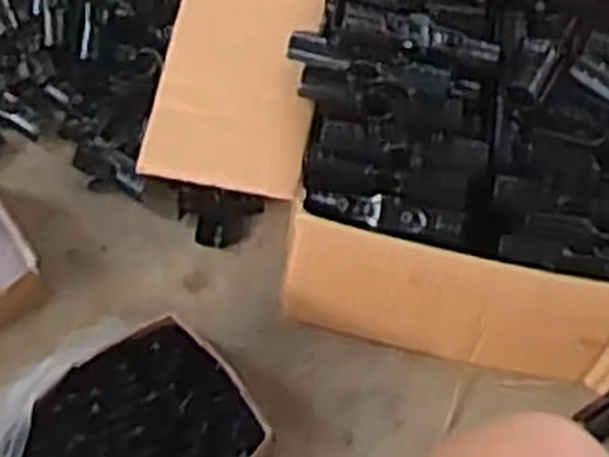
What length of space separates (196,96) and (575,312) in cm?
36.2

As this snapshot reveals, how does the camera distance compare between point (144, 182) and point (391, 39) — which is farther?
point (144, 182)

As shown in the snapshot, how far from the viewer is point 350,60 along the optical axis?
790 mm

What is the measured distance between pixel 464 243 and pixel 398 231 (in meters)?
0.054

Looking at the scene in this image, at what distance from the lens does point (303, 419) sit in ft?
2.891

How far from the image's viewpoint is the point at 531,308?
83.6cm

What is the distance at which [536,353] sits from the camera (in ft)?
2.847

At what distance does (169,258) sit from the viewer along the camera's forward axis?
0.927 meters

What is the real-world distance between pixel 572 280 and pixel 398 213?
0.498ft

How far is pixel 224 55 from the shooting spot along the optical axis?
0.847 meters

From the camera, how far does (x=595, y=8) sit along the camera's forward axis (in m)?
0.833

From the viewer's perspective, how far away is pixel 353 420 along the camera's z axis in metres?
0.886

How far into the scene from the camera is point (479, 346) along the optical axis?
0.869 meters

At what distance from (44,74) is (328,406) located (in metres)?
0.416

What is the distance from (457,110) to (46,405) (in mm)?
406

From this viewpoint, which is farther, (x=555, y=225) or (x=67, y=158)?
(x=67, y=158)

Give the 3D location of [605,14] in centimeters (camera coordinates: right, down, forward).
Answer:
(25.0, -17.8, 83.6)

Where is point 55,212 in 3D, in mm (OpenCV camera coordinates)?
(-231, -15, 920)

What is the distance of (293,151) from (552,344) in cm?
27.7

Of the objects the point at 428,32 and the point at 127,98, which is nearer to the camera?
the point at 428,32

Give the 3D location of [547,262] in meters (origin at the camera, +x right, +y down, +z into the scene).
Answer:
(0.194, 0.027, 0.805)
